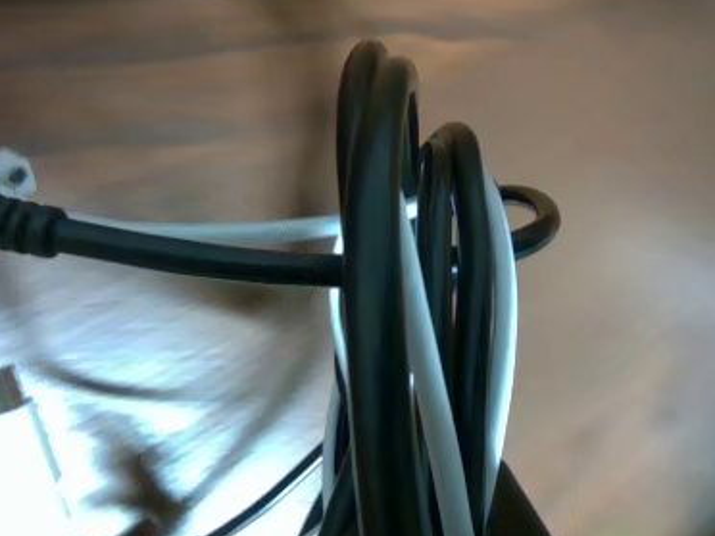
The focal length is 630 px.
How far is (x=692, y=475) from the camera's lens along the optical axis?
1.172ft

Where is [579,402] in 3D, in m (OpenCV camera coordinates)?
(0.102, 0.062, 0.275)

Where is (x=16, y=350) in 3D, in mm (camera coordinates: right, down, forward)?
(-77, 19, 155)

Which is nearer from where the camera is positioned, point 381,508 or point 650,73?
point 381,508

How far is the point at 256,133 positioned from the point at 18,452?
96mm

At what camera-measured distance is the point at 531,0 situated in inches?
8.15

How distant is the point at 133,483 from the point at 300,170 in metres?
0.096

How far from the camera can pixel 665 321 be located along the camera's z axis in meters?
0.298

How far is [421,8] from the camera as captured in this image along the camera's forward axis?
187mm

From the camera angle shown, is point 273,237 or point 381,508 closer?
point 381,508

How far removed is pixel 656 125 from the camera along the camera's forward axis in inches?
10.16

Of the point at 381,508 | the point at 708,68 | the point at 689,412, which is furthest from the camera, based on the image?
the point at 689,412

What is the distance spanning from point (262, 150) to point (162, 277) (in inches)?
1.64

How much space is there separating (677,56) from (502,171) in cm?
11.1

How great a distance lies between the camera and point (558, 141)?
0.751 feet

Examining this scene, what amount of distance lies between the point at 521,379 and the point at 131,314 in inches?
6.00

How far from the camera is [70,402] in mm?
163

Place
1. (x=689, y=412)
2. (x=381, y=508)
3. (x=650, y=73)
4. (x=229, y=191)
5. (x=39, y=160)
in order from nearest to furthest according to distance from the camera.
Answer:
(x=381, y=508)
(x=39, y=160)
(x=229, y=191)
(x=650, y=73)
(x=689, y=412)

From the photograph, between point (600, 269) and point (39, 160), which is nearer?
point (39, 160)

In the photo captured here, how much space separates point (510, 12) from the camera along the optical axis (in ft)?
0.667

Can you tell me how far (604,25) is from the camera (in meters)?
0.228

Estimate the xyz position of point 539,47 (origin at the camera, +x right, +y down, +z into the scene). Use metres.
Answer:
(0.064, -0.078, 0.213)

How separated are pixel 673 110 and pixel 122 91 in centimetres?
22.5
